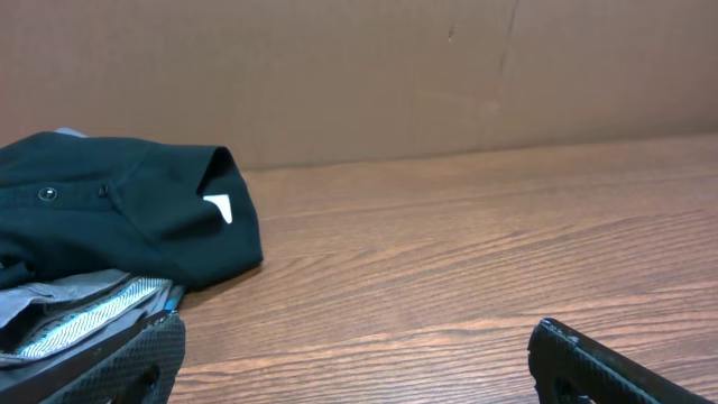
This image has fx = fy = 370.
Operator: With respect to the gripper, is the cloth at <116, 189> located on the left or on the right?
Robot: left
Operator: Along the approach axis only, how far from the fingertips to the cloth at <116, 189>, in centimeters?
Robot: 21.1 centimeters
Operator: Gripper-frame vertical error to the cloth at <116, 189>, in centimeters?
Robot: down by 5.3 centimeters
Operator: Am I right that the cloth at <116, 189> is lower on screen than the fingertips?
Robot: no
